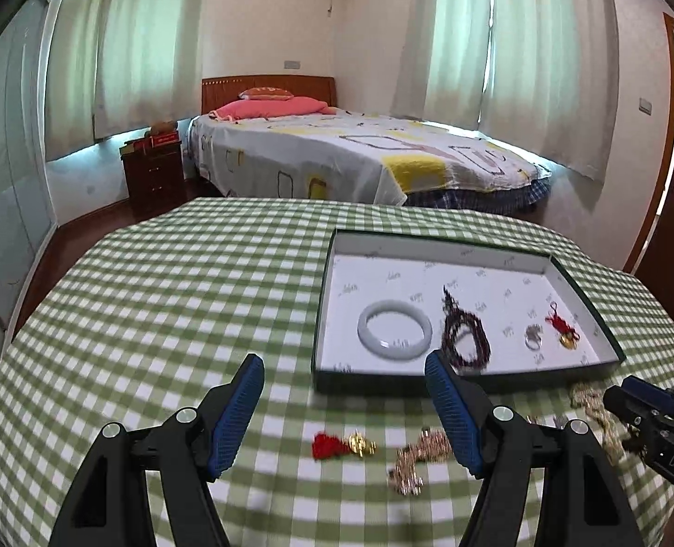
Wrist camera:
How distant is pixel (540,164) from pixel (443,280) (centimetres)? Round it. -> 168 cm
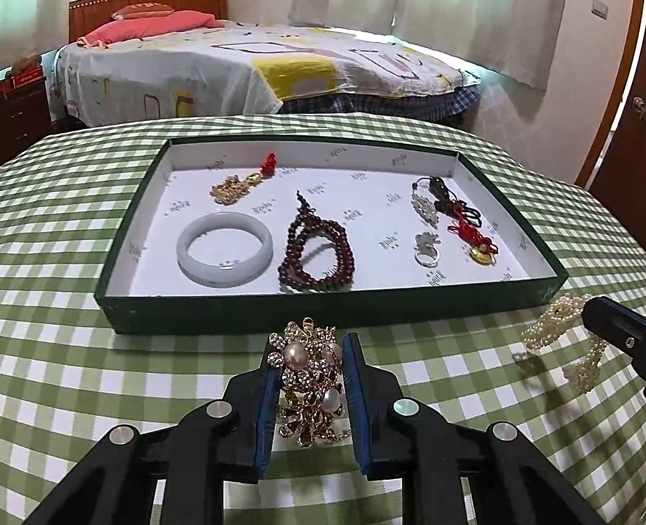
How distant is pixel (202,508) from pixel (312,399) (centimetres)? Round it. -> 6 cm
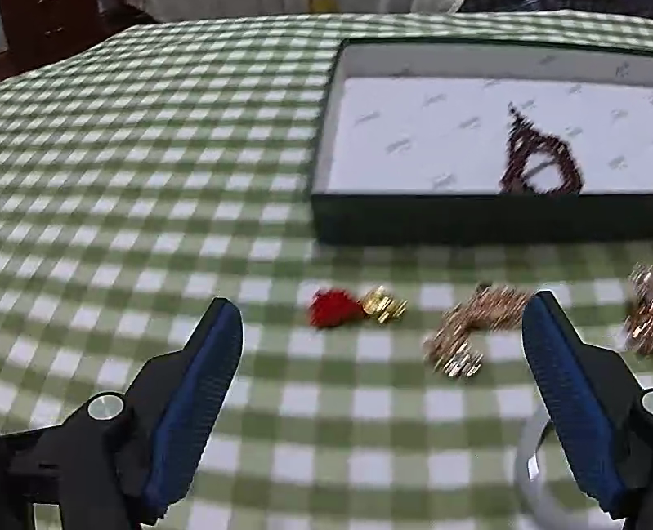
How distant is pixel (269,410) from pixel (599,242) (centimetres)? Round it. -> 19 cm
